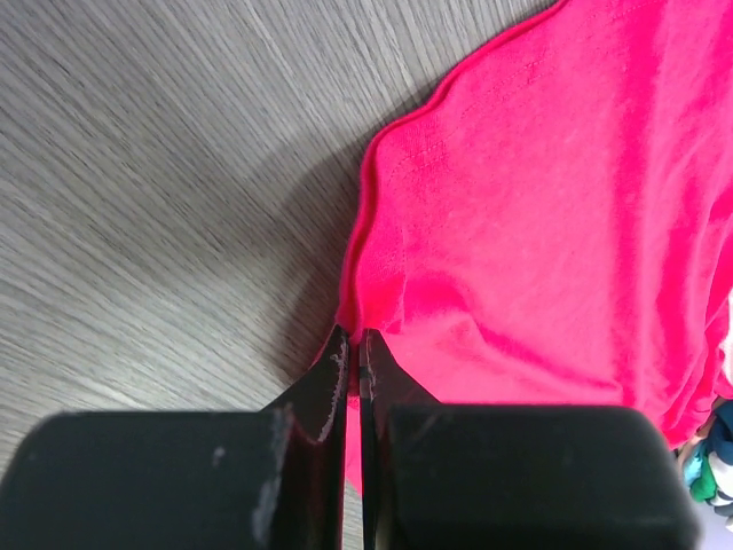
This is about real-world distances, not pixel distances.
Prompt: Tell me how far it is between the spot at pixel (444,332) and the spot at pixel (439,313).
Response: approximately 0.016 metres

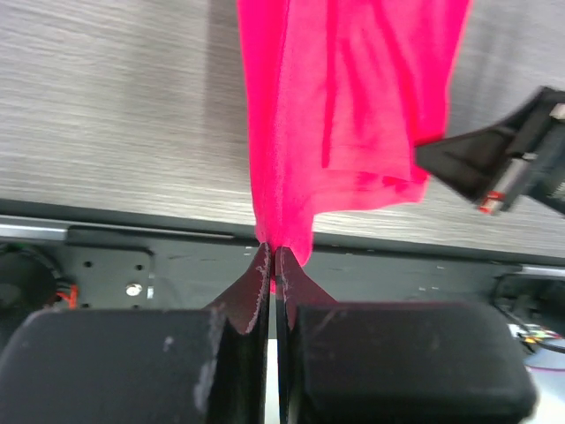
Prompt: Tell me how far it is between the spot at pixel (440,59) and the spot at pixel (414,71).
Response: approximately 0.030 metres

